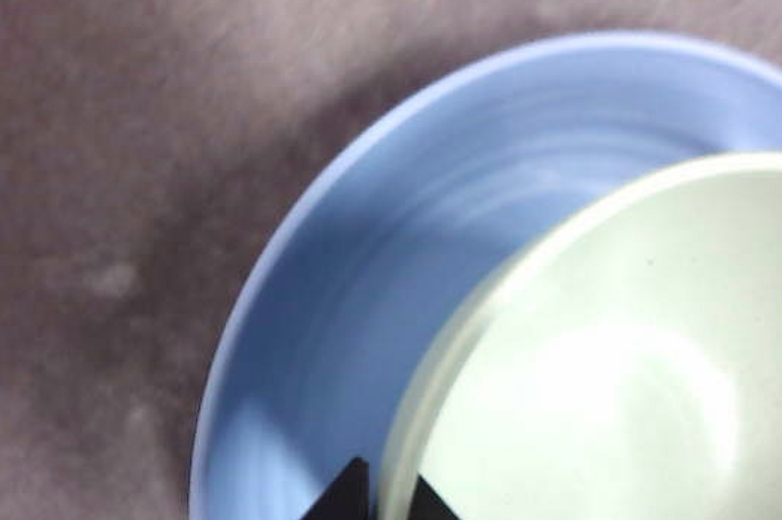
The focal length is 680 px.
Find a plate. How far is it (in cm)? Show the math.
Pixel: (326, 330)
Endpoints: (196, 436), (737, 52)
Size in pixels = √((737 − 196)² + (436 − 52)²) = 663 px
Real size ≈ 14.7 cm
Depth = focal length × real size ÷ size in pixels = 680 × 14.7 ÷ 663 = 15.1 cm
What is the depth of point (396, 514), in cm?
9.6
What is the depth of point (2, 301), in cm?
14.6
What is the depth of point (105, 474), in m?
0.152
